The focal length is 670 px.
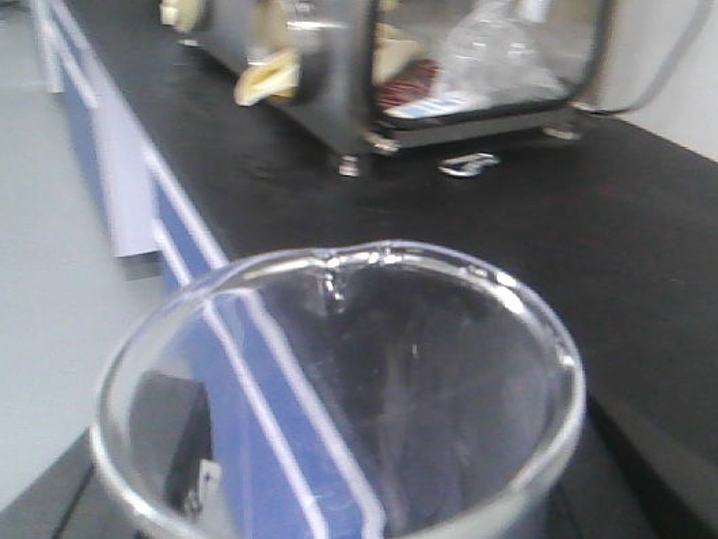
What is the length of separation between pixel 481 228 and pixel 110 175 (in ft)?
4.231

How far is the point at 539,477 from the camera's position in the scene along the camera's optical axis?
86mm

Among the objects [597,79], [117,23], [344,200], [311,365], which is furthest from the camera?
[117,23]

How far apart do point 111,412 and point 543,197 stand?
81.5 centimetres

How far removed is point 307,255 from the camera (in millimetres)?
127

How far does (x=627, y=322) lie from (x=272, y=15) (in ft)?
1.914

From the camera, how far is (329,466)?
327 mm

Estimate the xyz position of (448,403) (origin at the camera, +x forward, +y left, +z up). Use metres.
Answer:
(0.118, -0.016, -0.023)

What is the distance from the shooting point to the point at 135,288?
6.370 feet

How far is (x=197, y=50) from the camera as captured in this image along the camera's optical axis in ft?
4.227

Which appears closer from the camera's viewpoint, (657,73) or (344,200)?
(344,200)

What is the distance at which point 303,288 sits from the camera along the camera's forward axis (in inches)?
4.89

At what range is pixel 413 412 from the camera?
12.2 cm

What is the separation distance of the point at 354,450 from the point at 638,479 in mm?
51

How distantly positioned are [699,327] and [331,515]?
0.437 metres

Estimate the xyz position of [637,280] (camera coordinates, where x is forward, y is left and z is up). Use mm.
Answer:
(700, -288, -11)

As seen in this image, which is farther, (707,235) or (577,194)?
(577,194)

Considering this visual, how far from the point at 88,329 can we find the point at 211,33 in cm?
96.8

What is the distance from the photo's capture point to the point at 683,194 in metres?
0.884

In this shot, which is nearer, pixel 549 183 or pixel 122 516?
pixel 122 516

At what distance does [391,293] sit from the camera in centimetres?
12.6

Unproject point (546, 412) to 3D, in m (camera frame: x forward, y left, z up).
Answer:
(0.099, -0.027, -0.021)

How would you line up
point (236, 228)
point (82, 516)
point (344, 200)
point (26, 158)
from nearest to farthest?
point (82, 516) < point (236, 228) < point (344, 200) < point (26, 158)
